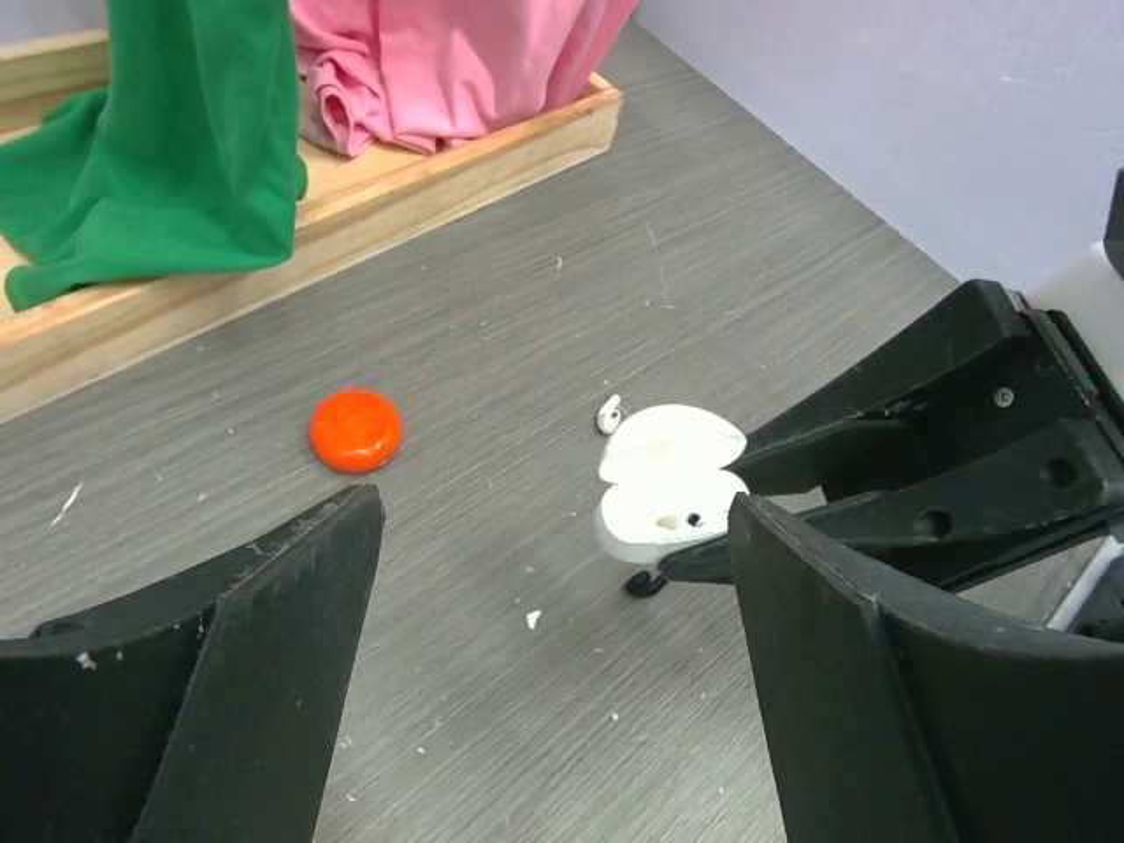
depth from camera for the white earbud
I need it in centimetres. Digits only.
44.2

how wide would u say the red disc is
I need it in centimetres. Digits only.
4.9

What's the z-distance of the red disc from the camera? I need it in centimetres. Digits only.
37.9

